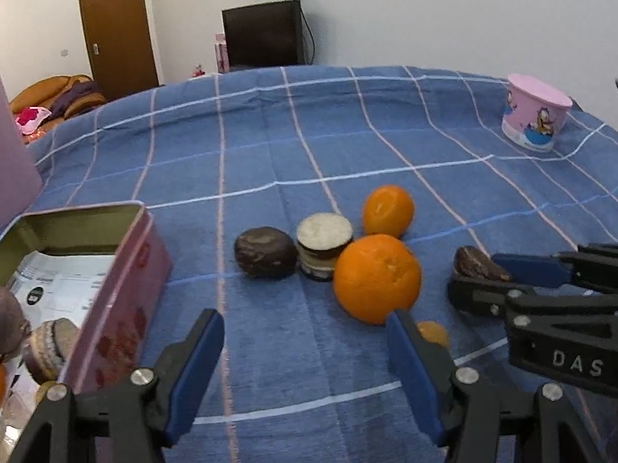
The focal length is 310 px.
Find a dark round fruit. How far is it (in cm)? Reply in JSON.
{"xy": [262, 250], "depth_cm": 17.3}
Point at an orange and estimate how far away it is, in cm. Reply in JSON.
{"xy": [376, 278], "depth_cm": 14.2}
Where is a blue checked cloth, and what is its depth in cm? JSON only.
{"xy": [305, 448], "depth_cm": 11.0}
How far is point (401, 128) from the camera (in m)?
0.354
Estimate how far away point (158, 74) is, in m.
3.541
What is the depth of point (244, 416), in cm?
12.2
